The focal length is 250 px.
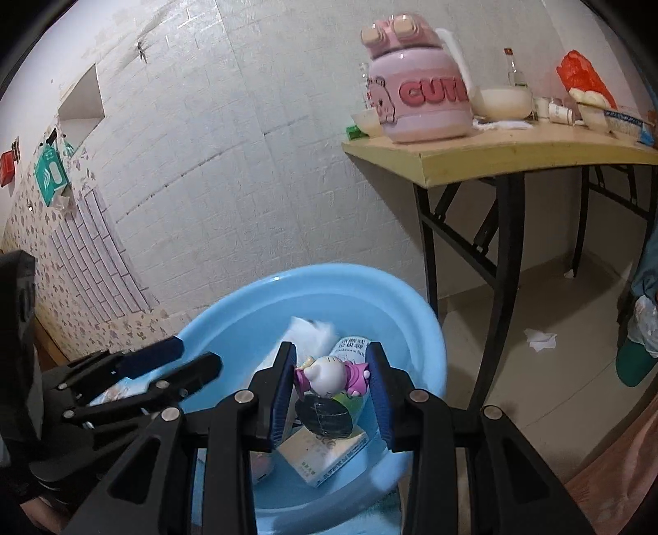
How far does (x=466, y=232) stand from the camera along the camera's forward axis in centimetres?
78.5

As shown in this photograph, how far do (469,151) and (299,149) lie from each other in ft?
2.014

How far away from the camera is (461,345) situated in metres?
0.827

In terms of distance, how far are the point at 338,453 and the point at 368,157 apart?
354 mm

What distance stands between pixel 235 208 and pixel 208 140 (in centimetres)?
24.0

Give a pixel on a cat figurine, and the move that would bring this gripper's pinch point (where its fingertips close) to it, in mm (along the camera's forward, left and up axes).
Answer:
[329, 375], offset (-26, 1, -3)

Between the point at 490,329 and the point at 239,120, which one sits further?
the point at 239,120

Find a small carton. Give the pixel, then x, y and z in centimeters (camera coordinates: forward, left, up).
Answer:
[329,453], at (16.1, 0.0, -13.1)

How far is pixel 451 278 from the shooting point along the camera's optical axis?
902mm

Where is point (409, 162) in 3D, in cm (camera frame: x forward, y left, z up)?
(17.2, -6.2, 9.2)

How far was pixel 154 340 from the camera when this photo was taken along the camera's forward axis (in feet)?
3.379

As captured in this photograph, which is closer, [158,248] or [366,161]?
[366,161]

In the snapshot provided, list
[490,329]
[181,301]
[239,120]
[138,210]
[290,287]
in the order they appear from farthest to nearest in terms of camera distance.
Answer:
[181,301] > [138,210] > [239,120] > [490,329] > [290,287]

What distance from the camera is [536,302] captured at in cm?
81.1

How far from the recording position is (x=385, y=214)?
768mm

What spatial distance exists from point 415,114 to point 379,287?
16.9 cm

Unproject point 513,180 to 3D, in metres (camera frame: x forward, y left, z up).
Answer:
(0.228, -0.224, 0.125)

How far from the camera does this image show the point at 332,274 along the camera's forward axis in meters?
0.257

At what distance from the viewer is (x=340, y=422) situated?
15.7 centimetres
